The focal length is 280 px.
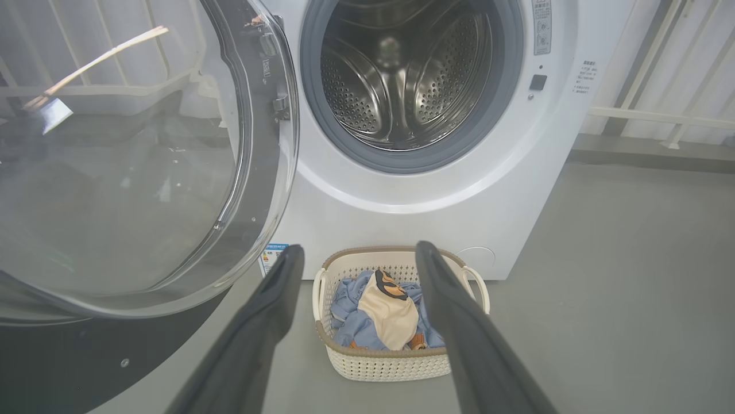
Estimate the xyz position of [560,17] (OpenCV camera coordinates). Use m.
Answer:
(0.264, -0.244, 0.374)

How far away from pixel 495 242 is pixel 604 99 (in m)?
1.145

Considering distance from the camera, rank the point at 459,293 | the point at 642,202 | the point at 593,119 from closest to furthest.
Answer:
the point at 459,293 < the point at 642,202 < the point at 593,119

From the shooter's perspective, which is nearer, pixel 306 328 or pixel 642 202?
pixel 306 328

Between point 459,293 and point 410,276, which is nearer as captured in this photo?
point 459,293

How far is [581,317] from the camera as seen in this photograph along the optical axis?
0.617 meters

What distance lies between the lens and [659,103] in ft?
3.861

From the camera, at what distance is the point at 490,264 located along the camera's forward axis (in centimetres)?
63.9

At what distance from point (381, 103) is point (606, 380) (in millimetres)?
746

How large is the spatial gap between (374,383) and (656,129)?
5.447 ft

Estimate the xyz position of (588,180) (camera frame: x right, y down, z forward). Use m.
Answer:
(0.903, -0.074, 1.136)

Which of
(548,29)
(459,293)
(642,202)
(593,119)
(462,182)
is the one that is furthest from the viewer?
(593,119)

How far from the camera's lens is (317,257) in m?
0.616

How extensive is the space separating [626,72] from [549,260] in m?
1.016

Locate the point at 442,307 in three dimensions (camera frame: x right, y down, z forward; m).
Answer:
(0.023, 0.031, 0.083)

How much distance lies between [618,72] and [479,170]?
1.182 meters

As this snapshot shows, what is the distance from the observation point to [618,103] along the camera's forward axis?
124.5 cm

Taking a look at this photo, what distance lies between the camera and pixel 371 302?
0.553 m

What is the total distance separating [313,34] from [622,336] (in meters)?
0.818

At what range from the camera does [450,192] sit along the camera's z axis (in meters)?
0.543

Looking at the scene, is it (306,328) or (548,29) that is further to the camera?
(306,328)

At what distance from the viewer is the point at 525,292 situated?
667mm

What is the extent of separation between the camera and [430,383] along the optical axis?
0.498 m
